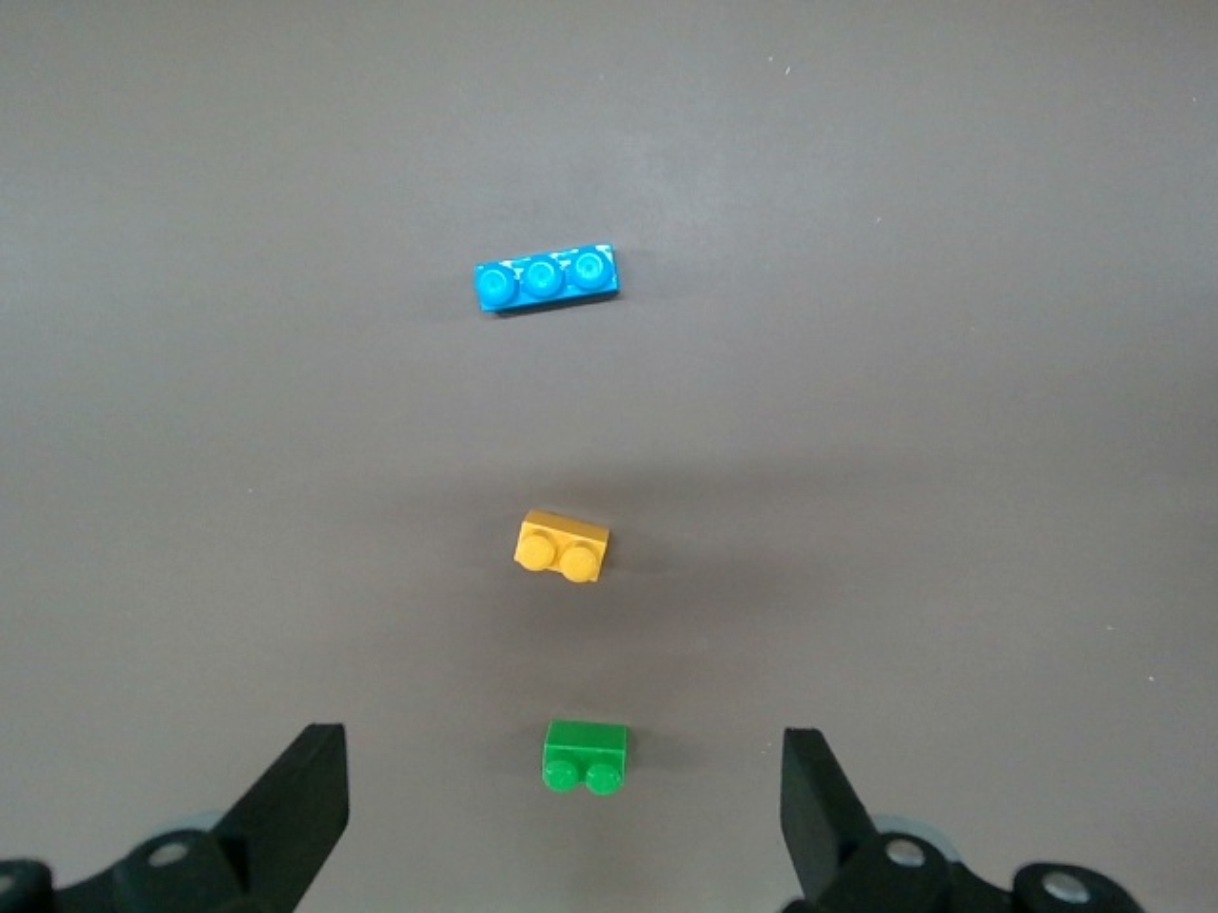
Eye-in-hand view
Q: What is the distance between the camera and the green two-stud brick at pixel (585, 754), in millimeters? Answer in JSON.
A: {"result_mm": 563}
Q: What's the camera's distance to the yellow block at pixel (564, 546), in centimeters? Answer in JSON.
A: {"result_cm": 53}
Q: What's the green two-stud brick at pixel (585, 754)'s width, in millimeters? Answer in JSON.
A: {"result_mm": 46}
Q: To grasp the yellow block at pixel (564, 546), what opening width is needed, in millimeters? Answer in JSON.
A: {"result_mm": 42}
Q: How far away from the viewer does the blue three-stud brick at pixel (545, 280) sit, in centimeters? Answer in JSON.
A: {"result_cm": 48}
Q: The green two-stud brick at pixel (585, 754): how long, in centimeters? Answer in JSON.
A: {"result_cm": 7}
